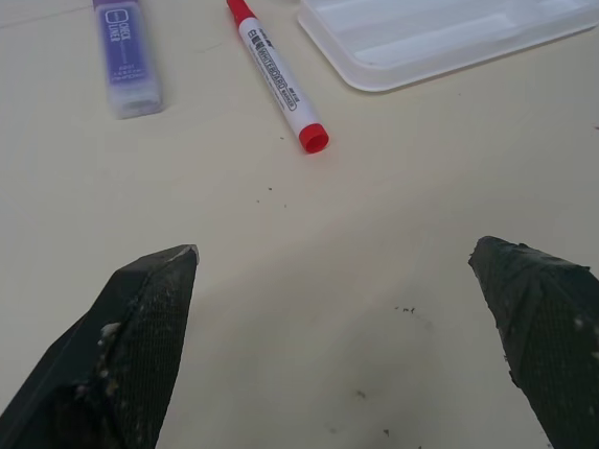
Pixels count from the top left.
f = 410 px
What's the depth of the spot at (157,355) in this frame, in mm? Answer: 75 mm.
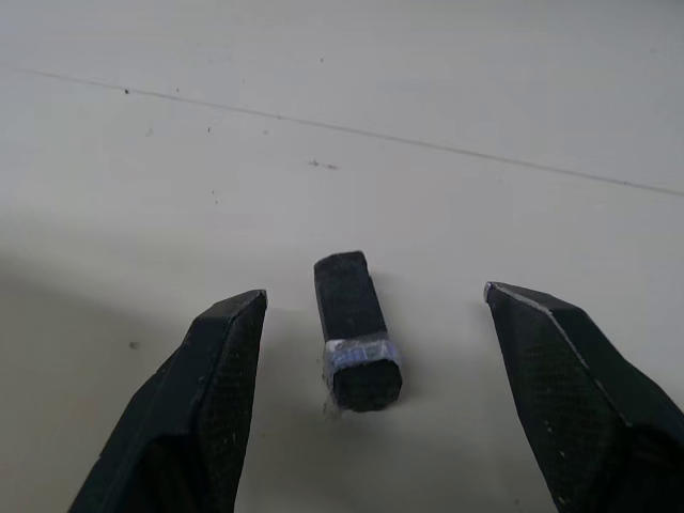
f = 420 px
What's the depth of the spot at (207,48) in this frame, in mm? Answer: 221 mm.
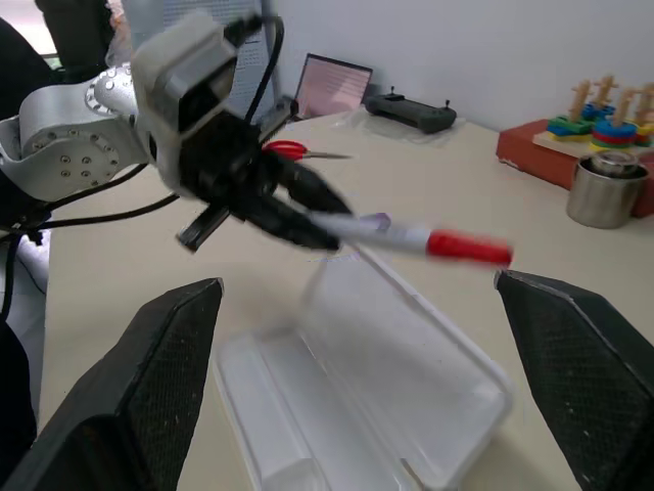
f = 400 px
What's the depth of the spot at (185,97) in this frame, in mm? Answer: 178 mm.
